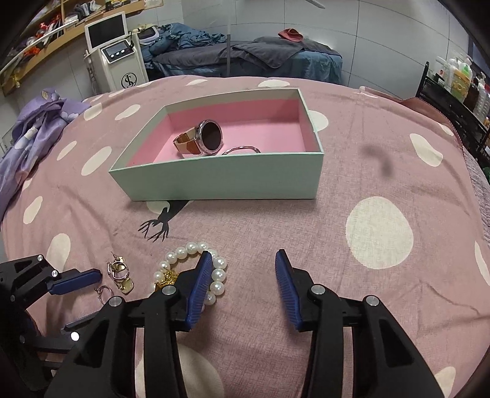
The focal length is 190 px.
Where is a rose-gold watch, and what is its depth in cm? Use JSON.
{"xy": [202, 142], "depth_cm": 19.6}
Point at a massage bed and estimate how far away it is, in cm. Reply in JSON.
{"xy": [254, 55], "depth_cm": 62.4}
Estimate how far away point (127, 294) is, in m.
0.119
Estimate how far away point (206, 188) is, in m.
0.158
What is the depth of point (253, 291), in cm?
11.6
